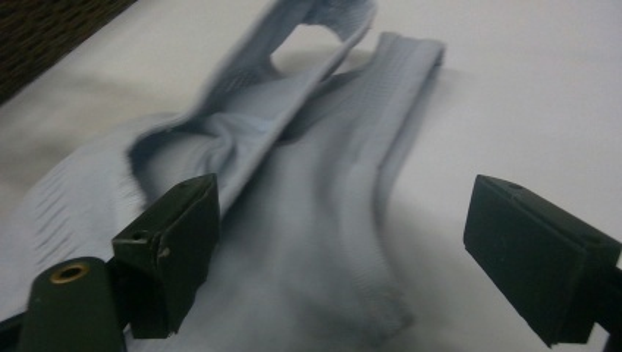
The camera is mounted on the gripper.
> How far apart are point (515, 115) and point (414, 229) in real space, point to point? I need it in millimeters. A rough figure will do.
106mm
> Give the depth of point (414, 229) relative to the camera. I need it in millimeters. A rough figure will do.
173mm
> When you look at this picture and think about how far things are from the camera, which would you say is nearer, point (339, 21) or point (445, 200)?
point (445, 200)
